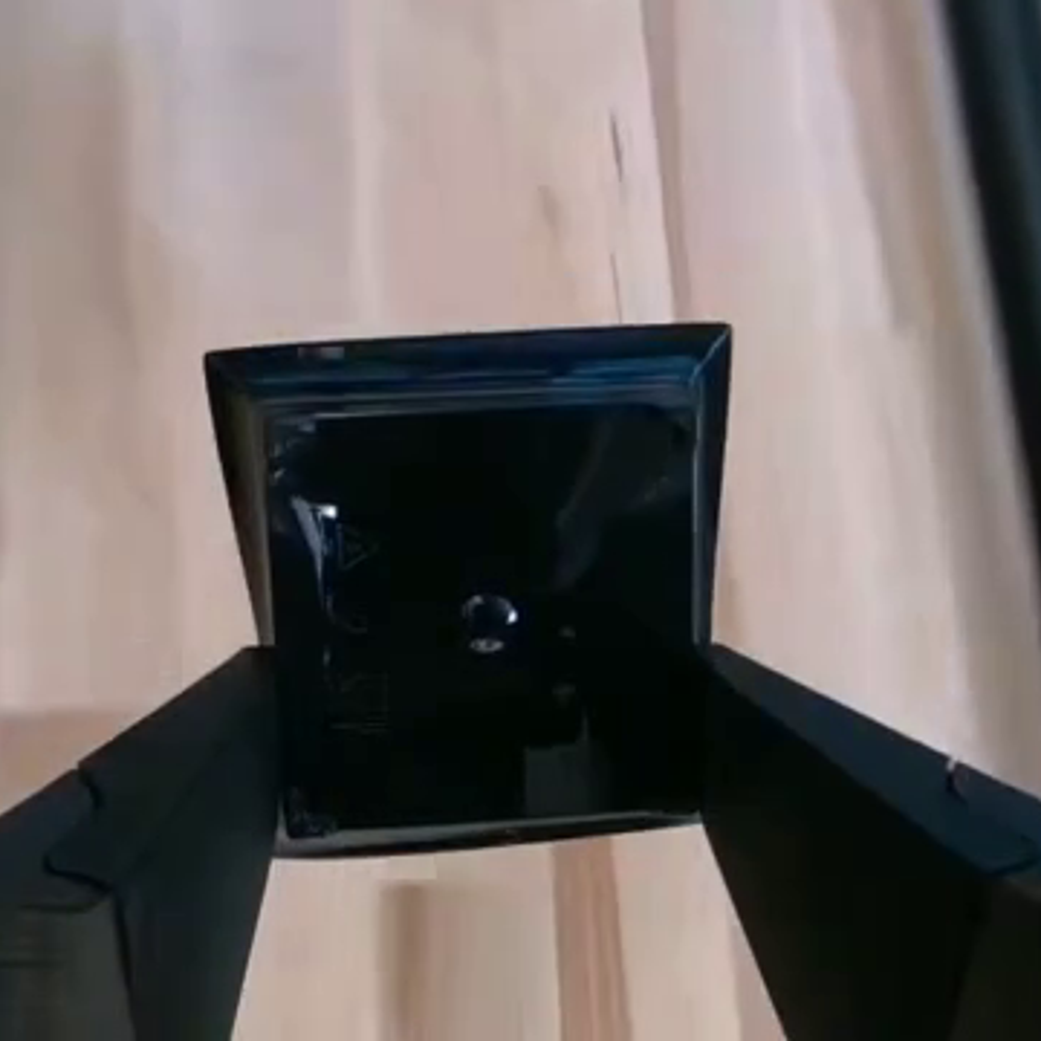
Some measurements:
The small square black plate width in inches? Answer in JSON.
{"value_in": 1.9}
Give the depth of the small square black plate relative to the camera. Report lengths in inches. Answer in JSON.
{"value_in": 3.8}
